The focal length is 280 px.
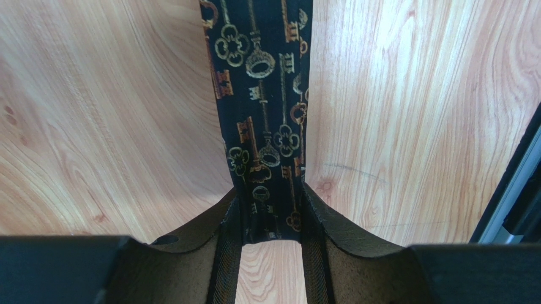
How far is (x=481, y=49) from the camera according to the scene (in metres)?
0.129

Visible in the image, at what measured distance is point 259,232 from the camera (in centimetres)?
12.9

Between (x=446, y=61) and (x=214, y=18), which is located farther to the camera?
(x=446, y=61)

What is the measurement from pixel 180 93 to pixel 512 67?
16.4cm

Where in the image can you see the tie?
(260, 95)

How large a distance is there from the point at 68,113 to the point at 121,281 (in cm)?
13.4

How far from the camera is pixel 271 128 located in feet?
0.349

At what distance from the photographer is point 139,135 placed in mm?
142

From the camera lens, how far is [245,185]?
0.118 m

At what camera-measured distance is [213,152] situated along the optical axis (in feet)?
0.494

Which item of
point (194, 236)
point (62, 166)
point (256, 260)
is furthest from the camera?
point (256, 260)

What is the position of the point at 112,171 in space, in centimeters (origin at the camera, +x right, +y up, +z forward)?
(-9.1, -0.9, 15.3)

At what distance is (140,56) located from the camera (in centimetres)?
12.0

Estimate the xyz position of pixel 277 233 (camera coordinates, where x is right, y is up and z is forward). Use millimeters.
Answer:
(2, -37, 129)

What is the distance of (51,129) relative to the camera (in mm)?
136

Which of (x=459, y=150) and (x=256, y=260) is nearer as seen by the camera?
(x=459, y=150)

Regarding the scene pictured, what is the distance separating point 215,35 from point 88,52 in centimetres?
6.6

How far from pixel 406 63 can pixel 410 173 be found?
7.1cm
